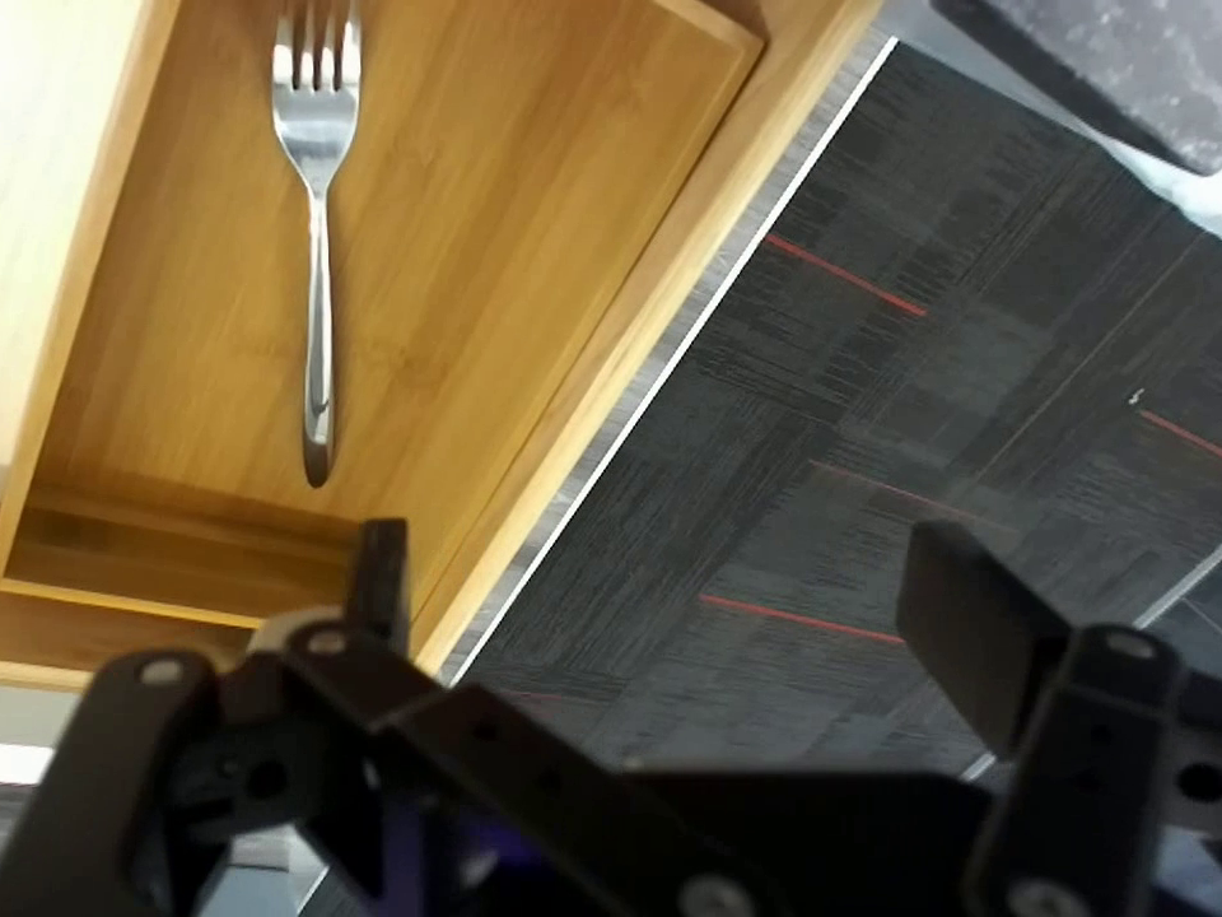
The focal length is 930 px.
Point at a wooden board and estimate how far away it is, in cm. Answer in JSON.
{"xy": [545, 106], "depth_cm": 31.9}
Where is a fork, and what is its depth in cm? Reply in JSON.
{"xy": [318, 55], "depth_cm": 29.0}
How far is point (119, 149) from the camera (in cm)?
24.0
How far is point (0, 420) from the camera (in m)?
0.346
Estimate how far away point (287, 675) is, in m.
0.111
